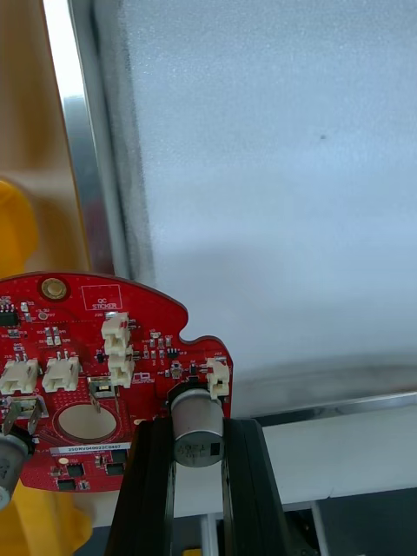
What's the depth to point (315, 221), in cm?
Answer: 19.6 centimeters
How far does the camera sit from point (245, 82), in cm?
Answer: 16.6 centimeters
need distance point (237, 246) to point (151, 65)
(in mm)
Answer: 101 millimeters
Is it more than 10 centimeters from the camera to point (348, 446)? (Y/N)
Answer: Y
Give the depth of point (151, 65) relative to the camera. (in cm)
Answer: 15.9 centimeters
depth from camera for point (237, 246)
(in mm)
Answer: 196 millimeters
